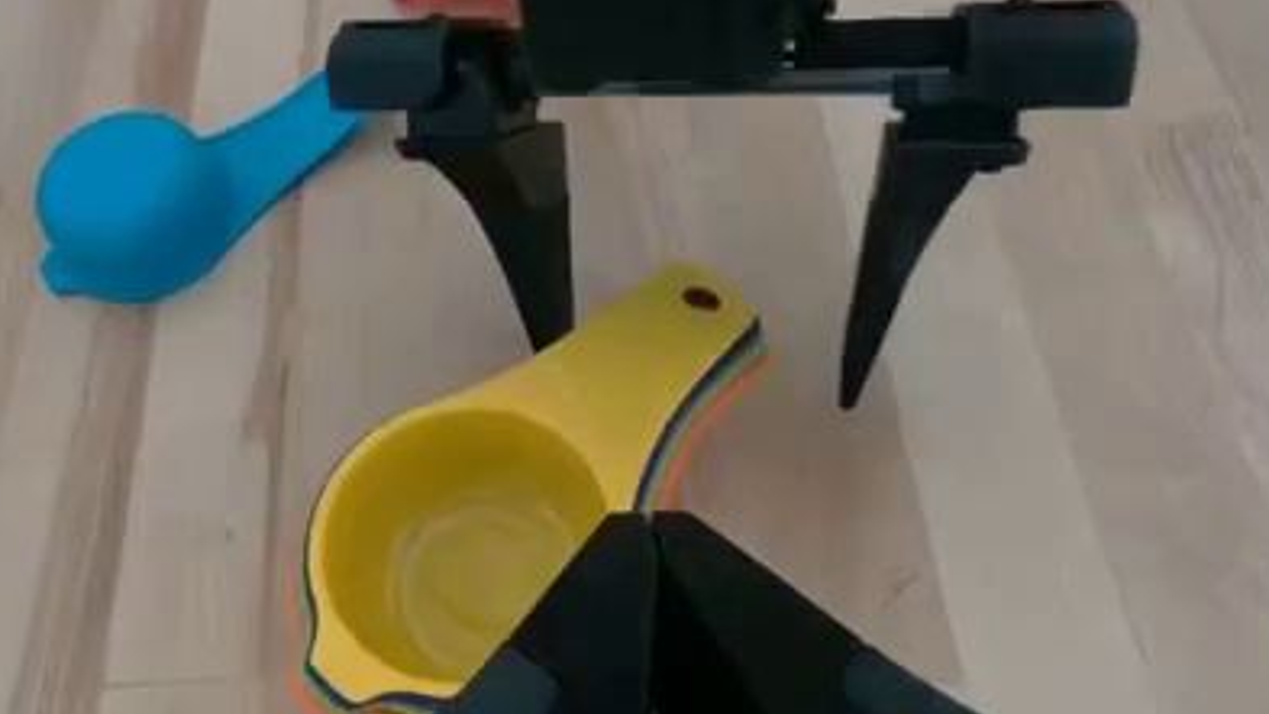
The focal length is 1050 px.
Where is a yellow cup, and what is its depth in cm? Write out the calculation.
Location: (466, 495)
Edge pixels: (307, 658), (721, 282)
Size in the image = √((721 − 307)² + (658 − 282)²) = 559 px
Physical size ≈ 14.2 cm
Distance = focal length × physical size ÷ size in the image = 1050 × 14.2 ÷ 559 = 26.7 cm
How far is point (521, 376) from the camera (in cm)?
25.7
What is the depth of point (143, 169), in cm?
33.9
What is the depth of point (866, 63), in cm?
23.3
